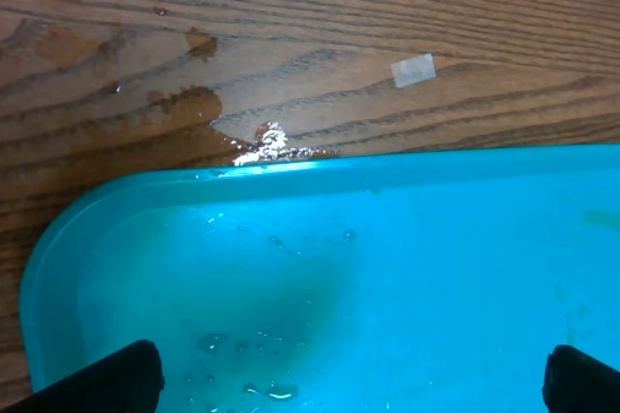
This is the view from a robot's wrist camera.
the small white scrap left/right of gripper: right
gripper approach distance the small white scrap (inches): 5.8
